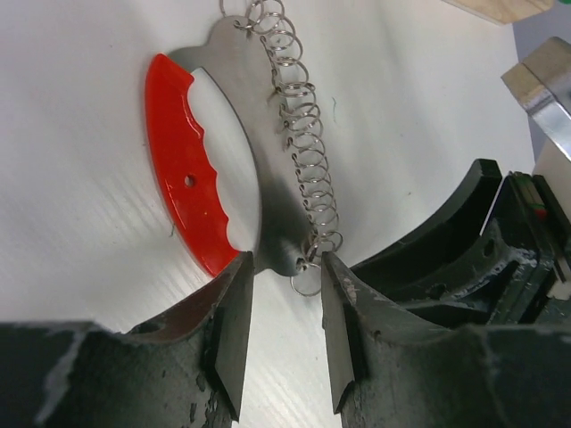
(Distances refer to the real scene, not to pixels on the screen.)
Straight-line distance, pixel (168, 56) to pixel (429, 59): 9.7 inches.
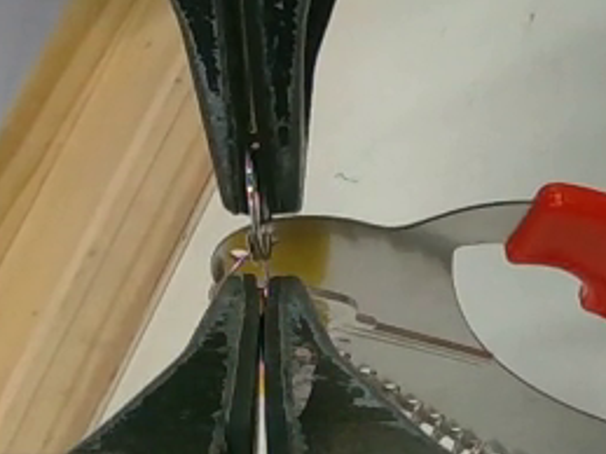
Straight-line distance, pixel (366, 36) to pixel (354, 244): 12.6 inches.
